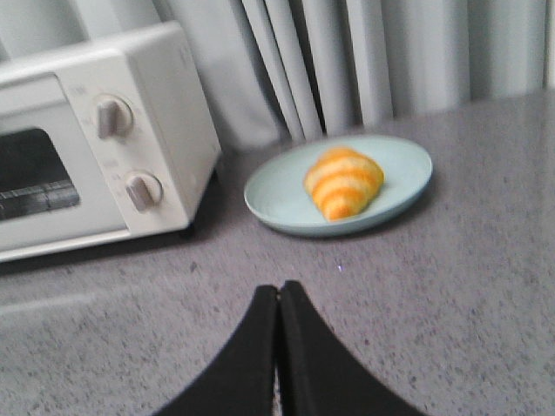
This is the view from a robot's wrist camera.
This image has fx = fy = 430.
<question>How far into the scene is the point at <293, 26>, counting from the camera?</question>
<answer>The distance between the camera and the point at <293, 26> comes out to 61.1 centimetres.</answer>
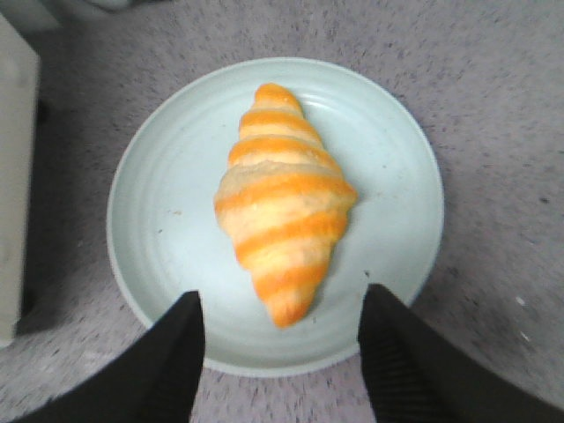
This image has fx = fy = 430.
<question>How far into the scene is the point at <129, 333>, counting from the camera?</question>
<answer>The distance between the camera and the point at <129, 333> comes out to 26.8 centimetres.</answer>
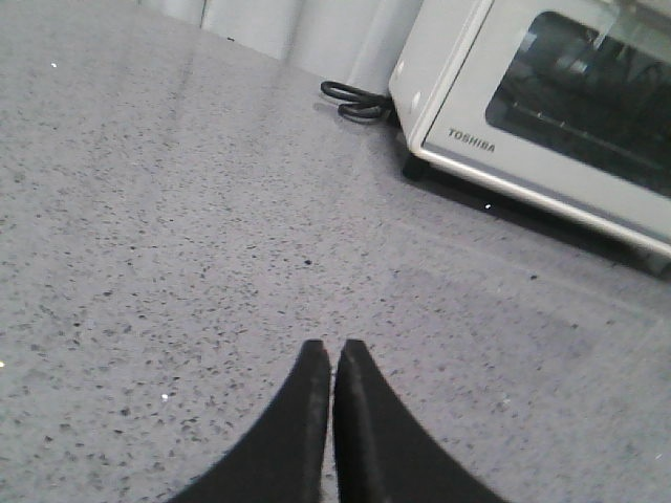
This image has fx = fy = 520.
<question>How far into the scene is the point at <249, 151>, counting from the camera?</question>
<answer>The distance between the camera and the point at <249, 151> comes out to 36.6 centimetres.</answer>
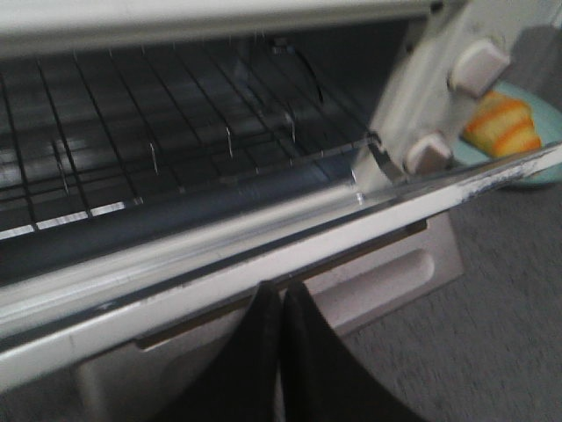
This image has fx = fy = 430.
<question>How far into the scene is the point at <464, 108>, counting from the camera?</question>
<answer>The distance between the camera and the point at <464, 108> comes out to 27.4 centimetres.</answer>
